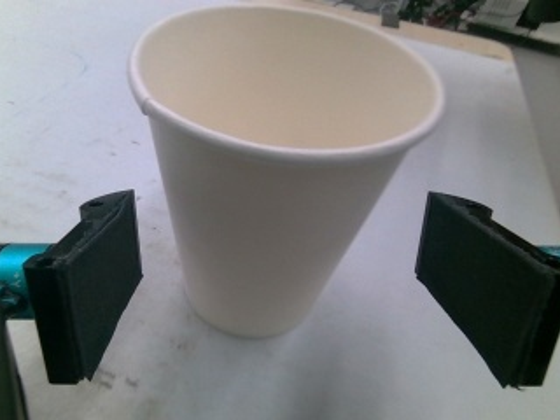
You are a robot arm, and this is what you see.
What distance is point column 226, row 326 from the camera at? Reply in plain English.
5.2in.
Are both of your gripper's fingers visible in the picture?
Yes, both of my gripper's fingers are visible.
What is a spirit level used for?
A spirit level is used to check whether a surface is perfectly horizontal or vertical.
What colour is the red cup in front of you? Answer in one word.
White
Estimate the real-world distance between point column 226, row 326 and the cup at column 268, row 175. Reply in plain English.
Straight line: 3.0in.
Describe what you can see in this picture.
A plain white paper cup stands on a scuffed white surface between the two black fingers of my gripper, with some clutter in the background.
